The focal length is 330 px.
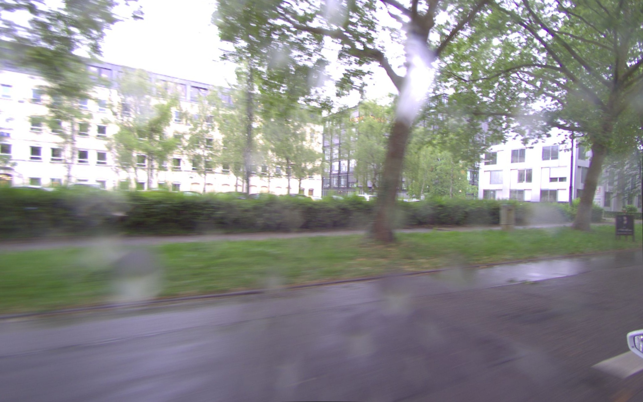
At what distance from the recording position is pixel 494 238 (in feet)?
42.5

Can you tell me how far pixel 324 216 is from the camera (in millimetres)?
16051

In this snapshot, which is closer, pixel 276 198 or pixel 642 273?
pixel 642 273

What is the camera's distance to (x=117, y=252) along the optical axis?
305 inches

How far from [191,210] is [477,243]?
418 inches

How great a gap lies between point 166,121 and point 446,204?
22503mm

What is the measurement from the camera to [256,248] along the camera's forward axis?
30.4 feet

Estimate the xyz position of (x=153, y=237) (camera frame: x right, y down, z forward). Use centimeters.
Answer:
(-561, 108, 1083)

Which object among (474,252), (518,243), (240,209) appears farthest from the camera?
(240,209)

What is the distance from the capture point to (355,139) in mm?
36252

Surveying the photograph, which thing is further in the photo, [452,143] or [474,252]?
[452,143]

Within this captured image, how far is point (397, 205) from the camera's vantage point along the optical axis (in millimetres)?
18118

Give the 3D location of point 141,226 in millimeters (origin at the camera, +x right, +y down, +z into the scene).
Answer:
(-6500, 781, 11758)

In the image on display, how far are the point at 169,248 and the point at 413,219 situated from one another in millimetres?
14065

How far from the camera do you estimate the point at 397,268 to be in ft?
26.3

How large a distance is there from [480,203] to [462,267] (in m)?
14.8

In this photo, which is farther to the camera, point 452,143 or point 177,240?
point 452,143

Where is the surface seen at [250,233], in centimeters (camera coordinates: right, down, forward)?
(-282, 112, 1265)

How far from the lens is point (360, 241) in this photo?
418 inches

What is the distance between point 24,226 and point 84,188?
6.25 feet

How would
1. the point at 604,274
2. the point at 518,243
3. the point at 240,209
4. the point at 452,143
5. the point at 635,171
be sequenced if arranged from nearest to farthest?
the point at 604,274, the point at 518,243, the point at 240,209, the point at 452,143, the point at 635,171

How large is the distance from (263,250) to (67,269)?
4.09m

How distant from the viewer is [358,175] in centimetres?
3467
